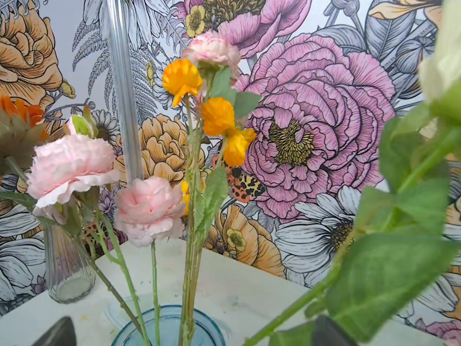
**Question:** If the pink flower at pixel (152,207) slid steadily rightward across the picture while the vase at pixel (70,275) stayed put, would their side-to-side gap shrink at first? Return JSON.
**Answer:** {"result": "no"}

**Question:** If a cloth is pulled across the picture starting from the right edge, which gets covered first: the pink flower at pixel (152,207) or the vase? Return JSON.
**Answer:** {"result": "the pink flower"}

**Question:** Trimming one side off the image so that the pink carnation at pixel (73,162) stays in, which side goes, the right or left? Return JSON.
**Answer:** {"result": "right"}

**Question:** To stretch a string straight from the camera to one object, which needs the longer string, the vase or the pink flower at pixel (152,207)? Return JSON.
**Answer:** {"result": "the vase"}

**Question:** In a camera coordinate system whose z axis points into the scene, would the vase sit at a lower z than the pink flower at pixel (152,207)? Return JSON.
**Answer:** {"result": "no"}

